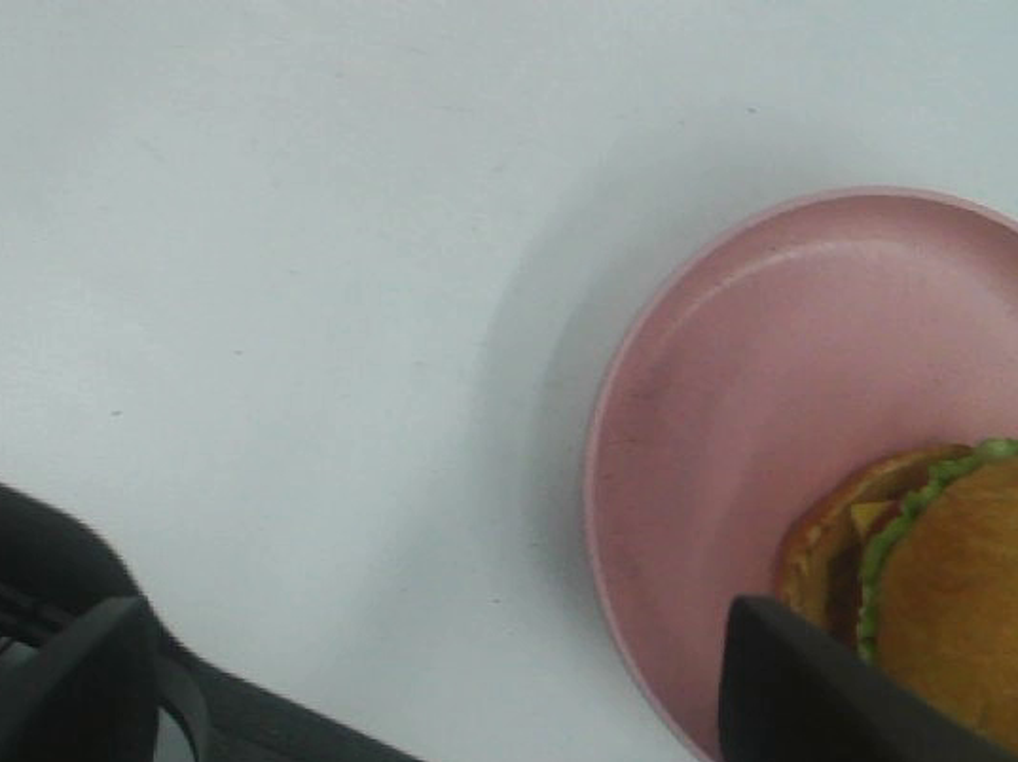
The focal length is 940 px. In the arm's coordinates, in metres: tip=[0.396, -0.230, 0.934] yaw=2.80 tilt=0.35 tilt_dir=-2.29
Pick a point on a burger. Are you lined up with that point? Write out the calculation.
Burger: at (958, 579)
Going straight down, the gripper lands at: (352, 489)
Error right in the image ≈ 0.153 m
Error up in the image ≈ -0.016 m
Image right, in the arm's axes = (cos(yaw), sin(yaw)) = (cos(2.80), sin(2.80)) = (-0.942, 0.335)
Image up, in the arm's axes = (-sin(yaw), cos(yaw)) = (-0.335, -0.942)
Move = error right × image right + error up × image up = 0.153 × (-0.942, 0.335) + (-0.016) × (-0.335, -0.942) = (-0.139, 0.066) m
Goal = tip + move = (0.396, -0.230) + (-0.139, 0.066) = (0.257, -0.164) m
Length of the move = √((-0.139)² + 0.066²) = 0.154 m
Lined up (within 0.02 m)? 0.154 ≥ 0.02, so no
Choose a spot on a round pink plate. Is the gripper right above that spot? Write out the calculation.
Round pink plate: at (745, 419)
Going straight down, the gripper lands at: (352, 489)
Error right in the image ≈ 0.135 m
Error up in the image ≈ 0.023 m
Image right, in the arm's axes = (cos(yaw), sin(yaw)) = (cos(2.80), sin(2.80)) = (-0.942, 0.335)
Image up, in the arm's axes = (-sin(yaw), cos(yaw)) = (-0.335, -0.942)
Move = error right × image right + error up × image up = 0.135 × (-0.942, 0.335) + 0.023 × (-0.335, -0.942) = (-0.135, 0.024) m
Goal = tip + move = (0.396, -0.230) + (-0.135, 0.024) = (0.261, -0.206) m
Length of the move = √((-0.135)² + 0.024²) = 0.137 m
Lined up (within 0.02 m)? 0.137 ≥ 0.02, so no
